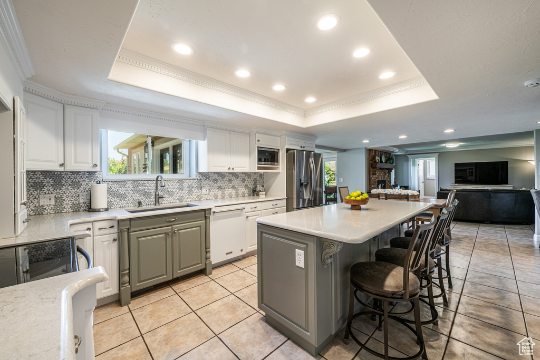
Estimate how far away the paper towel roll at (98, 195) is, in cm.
265.2
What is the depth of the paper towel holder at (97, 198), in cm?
264.1
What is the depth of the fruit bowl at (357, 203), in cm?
257.0
